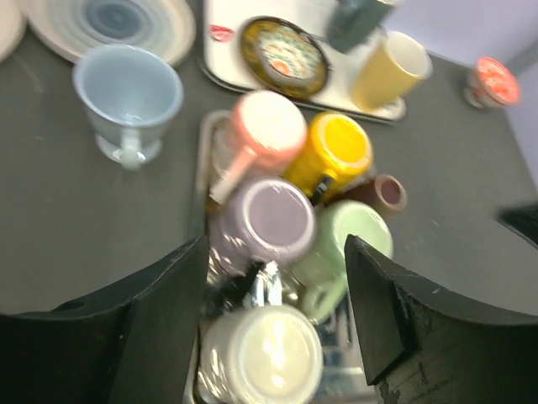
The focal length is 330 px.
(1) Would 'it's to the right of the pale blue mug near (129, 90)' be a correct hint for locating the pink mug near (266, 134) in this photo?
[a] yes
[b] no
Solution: a
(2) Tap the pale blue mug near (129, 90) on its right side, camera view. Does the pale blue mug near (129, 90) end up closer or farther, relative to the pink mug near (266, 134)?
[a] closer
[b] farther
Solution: b
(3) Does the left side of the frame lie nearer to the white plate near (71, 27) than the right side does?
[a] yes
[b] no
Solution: a
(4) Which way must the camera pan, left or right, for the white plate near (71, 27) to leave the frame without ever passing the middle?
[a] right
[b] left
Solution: a
